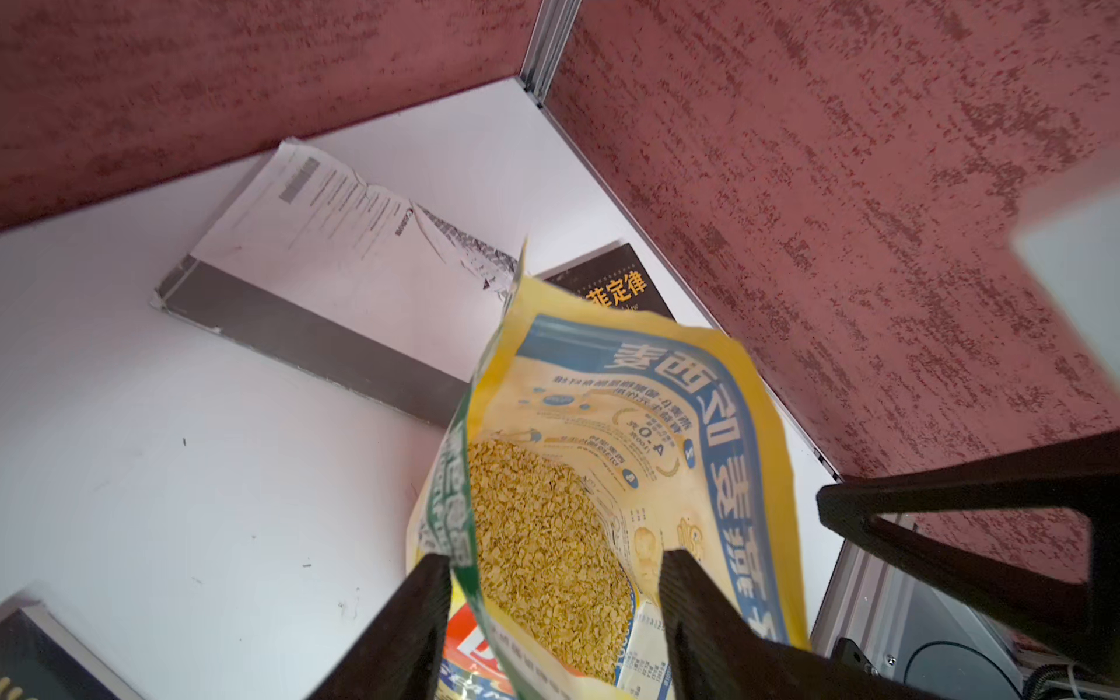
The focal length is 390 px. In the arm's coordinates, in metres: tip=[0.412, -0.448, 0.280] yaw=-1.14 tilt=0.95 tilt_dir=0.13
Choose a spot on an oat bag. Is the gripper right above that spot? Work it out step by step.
Oat bag: pixel (627, 395)
Going straight down, the gripper lands at: (434, 548)
Gap right in the image ~ 0.056 m
Gap up in the image ~ 0.061 m
Image right, in the arm's axes = (cos(yaw), sin(yaw)) = (cos(-1.14), sin(-1.14)) = (0.418, -0.909)
Image up, in the arm's axes = (-sin(yaw), cos(yaw)) = (0.909, 0.418)
Move = gap right * image right + gap up * image up = 0.056 * (0.418, -0.909) + 0.061 * (0.909, 0.418) = (0.079, -0.025) m
New position = tip + move = (0.412, -0.448) + (0.079, -0.025) = (0.491, -0.473) m
Distance to move = sqrt(0.079**2 + (-0.025)**2) = 0.083 m
Lined up (within 0.02 m)? 0.083 >= 0.02, so no
